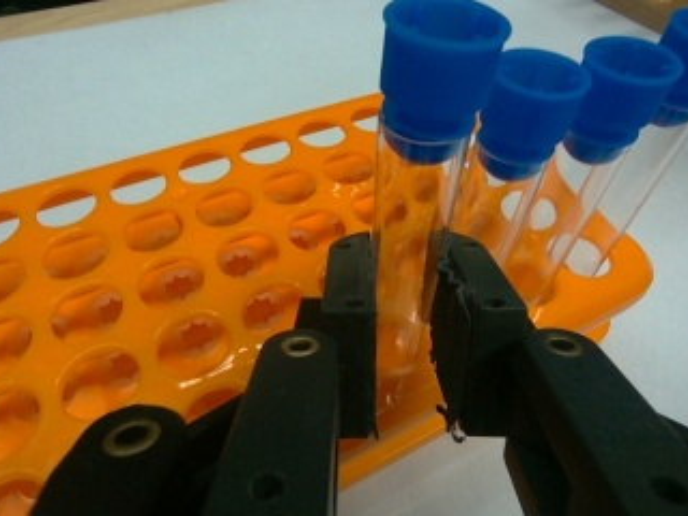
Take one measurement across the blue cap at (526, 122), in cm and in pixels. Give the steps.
Physical size ≈ 1.9 cm
Edges: (506, 180), (551, 52)
Size in the image = √((551 − 506)² + (180 − 52)²) = 136 px
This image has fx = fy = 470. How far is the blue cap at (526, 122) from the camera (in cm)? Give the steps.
Distance from the camera = focal length × physical size ÷ size in the image = 470 × 1.9 ÷ 136 = 6.6 cm
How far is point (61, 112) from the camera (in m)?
0.265
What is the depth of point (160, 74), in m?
0.294
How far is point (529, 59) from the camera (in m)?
0.067
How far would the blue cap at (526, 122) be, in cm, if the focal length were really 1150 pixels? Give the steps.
Distance from the camera = focal length × physical size ÷ size in the image = 1150 × 1.9 ÷ 136 = 16.1 cm
